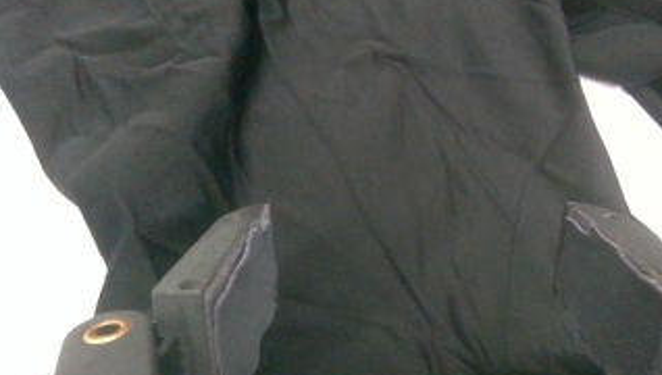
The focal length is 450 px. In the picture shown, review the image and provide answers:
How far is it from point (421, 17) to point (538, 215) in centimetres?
9.8

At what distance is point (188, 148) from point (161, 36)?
0.183 ft

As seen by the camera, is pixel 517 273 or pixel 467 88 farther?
pixel 467 88

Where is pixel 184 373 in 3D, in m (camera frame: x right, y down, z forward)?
(-0.021, 0.027, 0.067)

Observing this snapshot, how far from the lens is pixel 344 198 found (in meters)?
0.155

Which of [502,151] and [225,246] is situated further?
[502,151]

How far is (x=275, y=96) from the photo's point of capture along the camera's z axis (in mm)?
169

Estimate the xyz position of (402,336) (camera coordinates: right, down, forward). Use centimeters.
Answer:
(2.3, 4.8, 14.2)

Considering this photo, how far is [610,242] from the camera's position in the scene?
7.6cm

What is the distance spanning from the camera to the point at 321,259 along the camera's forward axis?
14.2cm

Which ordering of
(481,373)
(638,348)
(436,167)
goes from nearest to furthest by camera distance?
(638,348), (481,373), (436,167)

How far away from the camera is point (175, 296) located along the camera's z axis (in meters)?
0.066

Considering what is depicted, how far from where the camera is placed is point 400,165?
0.166 m

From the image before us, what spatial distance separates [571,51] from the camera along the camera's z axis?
200 mm

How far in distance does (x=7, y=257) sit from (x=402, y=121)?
0.424 feet

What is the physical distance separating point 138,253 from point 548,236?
13.7 centimetres

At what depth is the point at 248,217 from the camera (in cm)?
9.5

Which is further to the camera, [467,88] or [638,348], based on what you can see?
[467,88]

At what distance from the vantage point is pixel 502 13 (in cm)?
20.3

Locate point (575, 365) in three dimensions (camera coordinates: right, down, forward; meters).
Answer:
(0.080, 0.059, 0.139)

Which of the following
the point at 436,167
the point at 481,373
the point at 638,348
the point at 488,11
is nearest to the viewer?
the point at 638,348

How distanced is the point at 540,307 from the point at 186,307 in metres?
0.127

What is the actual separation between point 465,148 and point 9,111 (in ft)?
0.492
